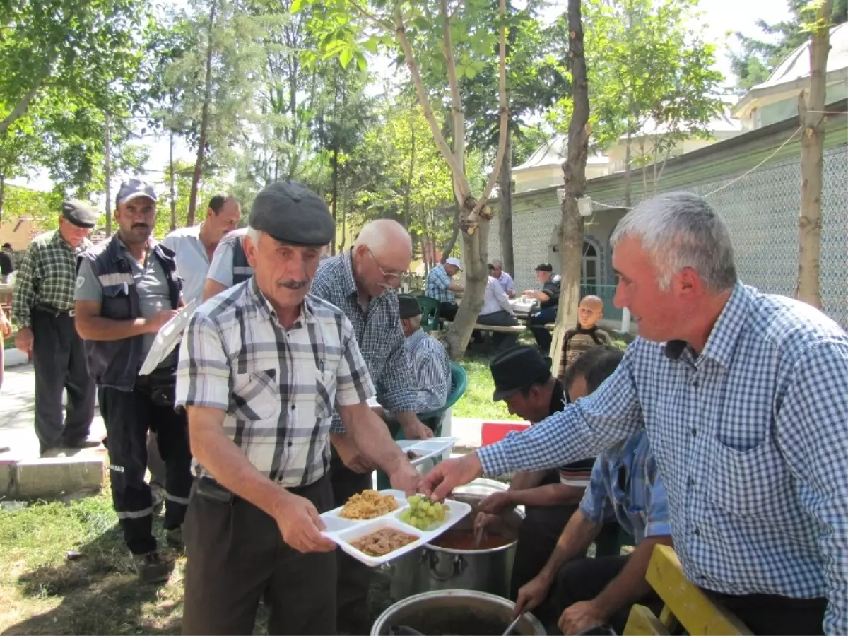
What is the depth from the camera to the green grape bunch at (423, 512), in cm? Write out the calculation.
Edge pixels: (405, 508), (443, 522)
Actual span across the line of sight: about 15.1 cm
Apparent span = sqrt((443 - 405)^2 + (522 - 508)^2) = 40 px
Focal length: about 690 px
Distance from the camera = focal length * actual span / apparent span = 690 * 15.1 / 40 = 260.5 cm
